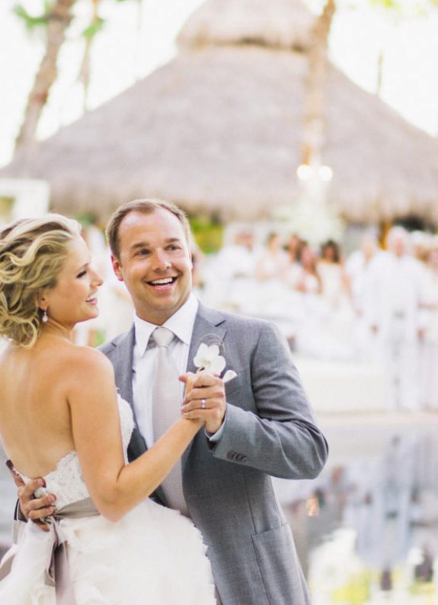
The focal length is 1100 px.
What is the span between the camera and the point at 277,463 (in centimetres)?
277

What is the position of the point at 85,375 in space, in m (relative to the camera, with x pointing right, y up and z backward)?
(-0.31, -0.17, -2.56)

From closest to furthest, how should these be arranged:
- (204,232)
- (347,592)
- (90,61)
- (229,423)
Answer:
(229,423) → (347,592) → (204,232) → (90,61)

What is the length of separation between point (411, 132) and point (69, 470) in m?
29.5

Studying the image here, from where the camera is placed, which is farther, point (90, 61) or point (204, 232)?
point (90, 61)

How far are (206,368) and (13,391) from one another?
466 millimetres

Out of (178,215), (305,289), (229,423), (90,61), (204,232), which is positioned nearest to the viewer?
(229,423)

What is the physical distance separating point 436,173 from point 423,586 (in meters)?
25.0

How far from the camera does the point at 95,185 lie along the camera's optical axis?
27.2m

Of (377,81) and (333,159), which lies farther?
(377,81)

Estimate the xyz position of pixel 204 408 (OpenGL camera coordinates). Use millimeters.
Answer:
(-33, -247, -2547)

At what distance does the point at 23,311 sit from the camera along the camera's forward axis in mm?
2685

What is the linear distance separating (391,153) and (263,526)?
91.3ft

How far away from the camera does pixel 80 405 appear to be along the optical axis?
254cm

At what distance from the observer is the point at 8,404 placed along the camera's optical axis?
8.73ft

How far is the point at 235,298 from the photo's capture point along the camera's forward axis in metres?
15.1

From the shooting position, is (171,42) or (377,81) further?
(377,81)

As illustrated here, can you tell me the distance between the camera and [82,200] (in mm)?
27124

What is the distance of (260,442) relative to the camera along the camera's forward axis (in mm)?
2716

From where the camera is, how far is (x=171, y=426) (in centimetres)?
286

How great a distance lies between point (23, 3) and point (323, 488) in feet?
58.6

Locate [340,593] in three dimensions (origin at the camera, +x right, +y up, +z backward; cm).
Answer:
(63, -151, -570)

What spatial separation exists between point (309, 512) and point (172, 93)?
23980 millimetres
